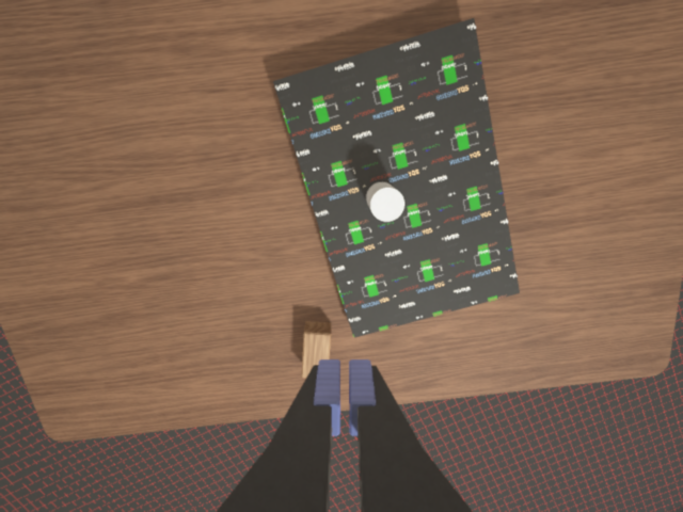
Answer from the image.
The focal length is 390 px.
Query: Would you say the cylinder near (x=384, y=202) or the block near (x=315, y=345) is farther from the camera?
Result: It's the block.
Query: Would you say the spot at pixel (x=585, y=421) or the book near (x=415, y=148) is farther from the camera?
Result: It's the spot at pixel (x=585, y=421).
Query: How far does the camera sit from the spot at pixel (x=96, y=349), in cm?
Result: 40.7 cm from the camera.
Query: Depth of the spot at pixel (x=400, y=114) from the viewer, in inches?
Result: It's 12.8 in away.
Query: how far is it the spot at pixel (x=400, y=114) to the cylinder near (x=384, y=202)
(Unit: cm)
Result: That's roughly 7.9 cm.
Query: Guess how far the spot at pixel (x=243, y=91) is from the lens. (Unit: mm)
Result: Estimated at 338 mm.
